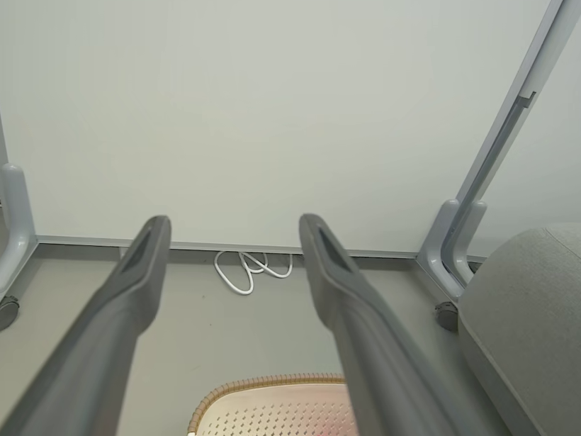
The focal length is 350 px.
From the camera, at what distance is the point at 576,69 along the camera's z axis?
726 millimetres

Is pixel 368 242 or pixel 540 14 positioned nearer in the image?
pixel 540 14

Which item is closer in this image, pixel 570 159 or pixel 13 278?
pixel 13 278

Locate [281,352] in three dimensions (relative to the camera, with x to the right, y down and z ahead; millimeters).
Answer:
(-18, 256, 672)

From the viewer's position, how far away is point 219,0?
1.697ft

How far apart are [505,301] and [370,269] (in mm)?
382

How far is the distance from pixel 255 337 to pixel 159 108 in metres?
0.47

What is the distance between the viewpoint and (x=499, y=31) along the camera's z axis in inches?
25.71

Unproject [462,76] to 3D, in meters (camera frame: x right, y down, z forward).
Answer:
(0.327, -0.272, 0.686)

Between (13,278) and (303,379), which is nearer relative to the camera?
(303,379)

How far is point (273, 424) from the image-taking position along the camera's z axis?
1.608 feet

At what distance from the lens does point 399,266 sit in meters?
0.99

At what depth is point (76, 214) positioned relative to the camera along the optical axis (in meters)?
0.66

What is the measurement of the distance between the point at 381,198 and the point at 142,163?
0.52 meters

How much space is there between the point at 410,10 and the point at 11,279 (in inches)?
33.74

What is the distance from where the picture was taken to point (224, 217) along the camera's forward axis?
2.428 feet

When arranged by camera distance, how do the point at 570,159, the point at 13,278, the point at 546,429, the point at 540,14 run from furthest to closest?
the point at 570,159 > the point at 540,14 > the point at 13,278 > the point at 546,429

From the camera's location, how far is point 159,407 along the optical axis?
0.53m

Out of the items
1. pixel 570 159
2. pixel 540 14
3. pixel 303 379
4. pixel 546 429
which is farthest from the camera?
pixel 570 159

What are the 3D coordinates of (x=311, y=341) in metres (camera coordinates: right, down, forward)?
(0.040, 0.246, 0.713)

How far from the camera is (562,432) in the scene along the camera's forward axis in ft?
1.60

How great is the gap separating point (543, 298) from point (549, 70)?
1.533 ft

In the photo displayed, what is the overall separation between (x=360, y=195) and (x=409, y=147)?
139 millimetres
